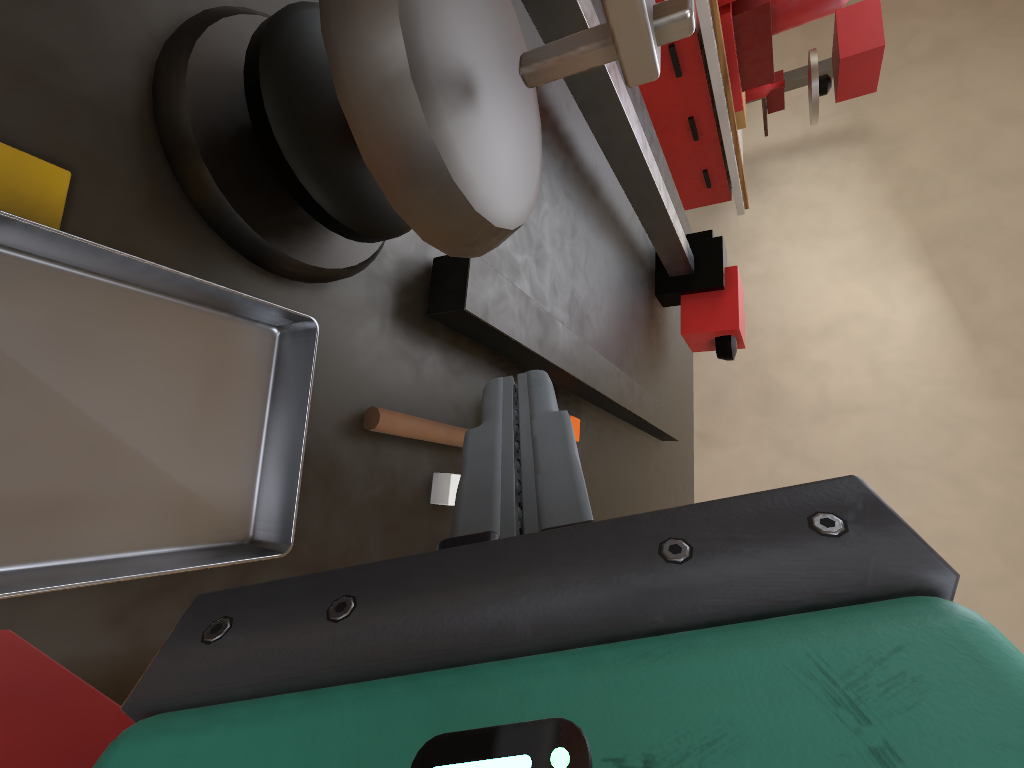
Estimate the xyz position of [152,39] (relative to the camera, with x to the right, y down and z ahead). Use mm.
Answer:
(-263, -252, 351)

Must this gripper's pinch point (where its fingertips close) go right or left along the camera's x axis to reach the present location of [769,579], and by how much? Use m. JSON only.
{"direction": "right", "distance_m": 0.029}

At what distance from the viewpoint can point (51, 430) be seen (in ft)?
0.954

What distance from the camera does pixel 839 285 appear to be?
12.494ft

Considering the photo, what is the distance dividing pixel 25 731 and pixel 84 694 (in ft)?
0.053

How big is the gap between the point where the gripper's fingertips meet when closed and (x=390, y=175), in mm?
79

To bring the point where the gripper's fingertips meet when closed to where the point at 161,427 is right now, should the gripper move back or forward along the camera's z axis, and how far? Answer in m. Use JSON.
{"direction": "forward", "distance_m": 0.177}

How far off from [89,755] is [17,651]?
6.7 centimetres

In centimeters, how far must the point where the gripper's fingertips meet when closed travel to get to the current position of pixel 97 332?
31.3

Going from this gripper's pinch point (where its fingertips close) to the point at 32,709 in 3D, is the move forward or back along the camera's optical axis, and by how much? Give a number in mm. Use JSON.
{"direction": "back", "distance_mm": 66}

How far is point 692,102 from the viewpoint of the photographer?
2.782 meters

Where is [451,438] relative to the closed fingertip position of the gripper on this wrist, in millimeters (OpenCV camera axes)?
(-80, 64, 441)

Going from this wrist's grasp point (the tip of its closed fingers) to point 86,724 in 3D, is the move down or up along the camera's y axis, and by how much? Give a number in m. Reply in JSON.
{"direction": "down", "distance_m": 0.063}

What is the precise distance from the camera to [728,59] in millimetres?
2734

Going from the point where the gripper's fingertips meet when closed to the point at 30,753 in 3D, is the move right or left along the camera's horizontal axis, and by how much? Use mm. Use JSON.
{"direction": "left", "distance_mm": 88}

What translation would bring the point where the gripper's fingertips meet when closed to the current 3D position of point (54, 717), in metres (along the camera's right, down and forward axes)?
(-0.095, 0.062, -0.068)

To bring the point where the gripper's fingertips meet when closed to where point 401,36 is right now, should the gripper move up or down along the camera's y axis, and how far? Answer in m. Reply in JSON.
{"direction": "up", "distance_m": 0.088}

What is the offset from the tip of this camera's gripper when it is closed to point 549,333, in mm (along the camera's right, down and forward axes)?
(57, -87, 609)

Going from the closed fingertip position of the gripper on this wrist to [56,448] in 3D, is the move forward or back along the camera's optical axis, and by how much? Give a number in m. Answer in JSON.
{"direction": "forward", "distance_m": 0.128}

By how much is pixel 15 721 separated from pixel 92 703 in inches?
0.47
